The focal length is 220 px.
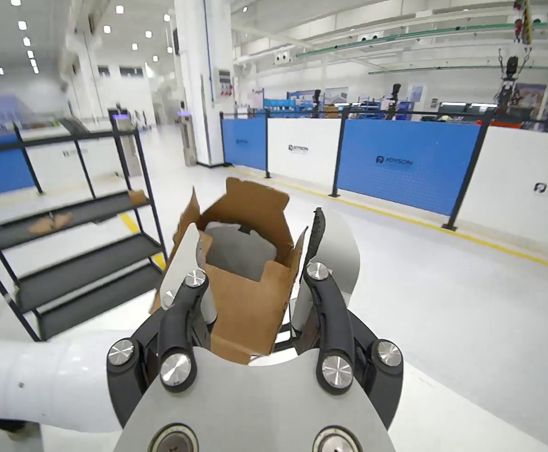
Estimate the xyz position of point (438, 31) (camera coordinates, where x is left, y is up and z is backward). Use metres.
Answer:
(-3.214, 3.795, -4.020)

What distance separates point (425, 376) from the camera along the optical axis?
1.416 feet

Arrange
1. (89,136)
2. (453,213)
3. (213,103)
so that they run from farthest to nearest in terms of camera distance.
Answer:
(213,103) > (453,213) > (89,136)

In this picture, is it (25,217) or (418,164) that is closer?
(25,217)

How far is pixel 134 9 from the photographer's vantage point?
436.8 cm

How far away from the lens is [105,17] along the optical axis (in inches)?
163.90

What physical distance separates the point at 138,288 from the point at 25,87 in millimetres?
6500

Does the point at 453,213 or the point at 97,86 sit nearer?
the point at 453,213

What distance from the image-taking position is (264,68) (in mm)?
5591

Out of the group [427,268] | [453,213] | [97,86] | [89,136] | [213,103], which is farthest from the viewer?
[97,86]

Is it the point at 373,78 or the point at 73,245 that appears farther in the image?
the point at 373,78

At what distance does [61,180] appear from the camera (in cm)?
321.1

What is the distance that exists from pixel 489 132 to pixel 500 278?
1.36 meters

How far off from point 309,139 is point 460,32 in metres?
3.91

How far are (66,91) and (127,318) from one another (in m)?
7.12

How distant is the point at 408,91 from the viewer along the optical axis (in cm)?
470.3

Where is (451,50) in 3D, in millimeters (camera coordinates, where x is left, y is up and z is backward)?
(-3502, 3439, -4087)

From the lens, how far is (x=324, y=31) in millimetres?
5122

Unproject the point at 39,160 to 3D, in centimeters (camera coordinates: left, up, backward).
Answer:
(339.6, 94.2, -293.9)

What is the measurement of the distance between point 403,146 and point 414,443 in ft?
9.38

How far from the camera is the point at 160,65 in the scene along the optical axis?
16.645 ft

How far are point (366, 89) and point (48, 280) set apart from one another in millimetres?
6263

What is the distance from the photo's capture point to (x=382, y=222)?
2550mm
